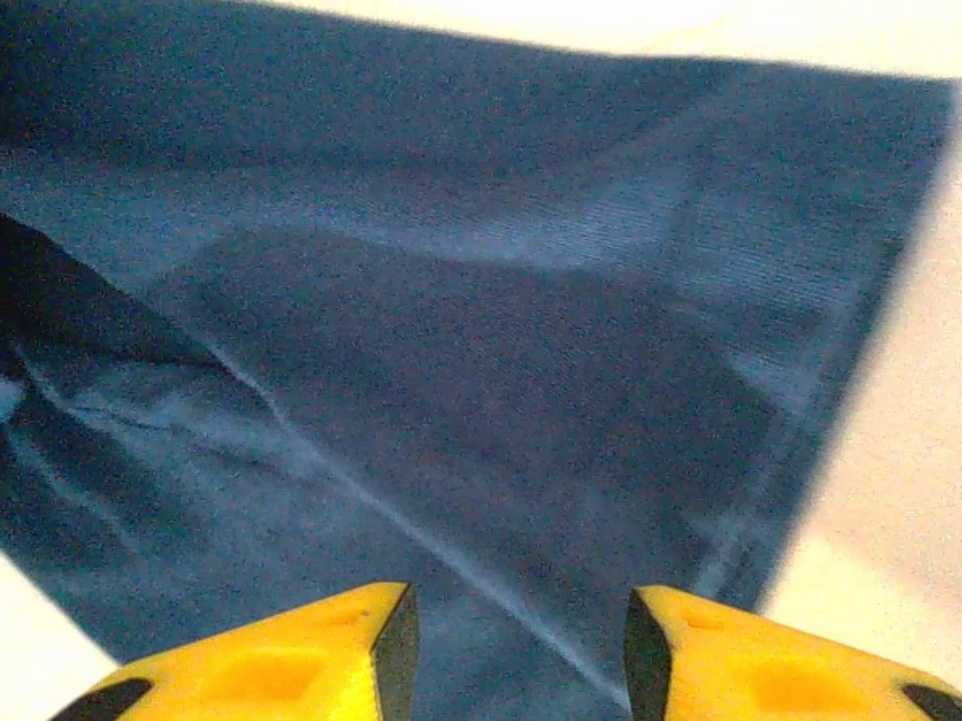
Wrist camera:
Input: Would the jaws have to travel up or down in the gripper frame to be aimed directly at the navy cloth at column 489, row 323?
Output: up
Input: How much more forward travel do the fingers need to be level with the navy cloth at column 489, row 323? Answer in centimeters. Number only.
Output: 5.5
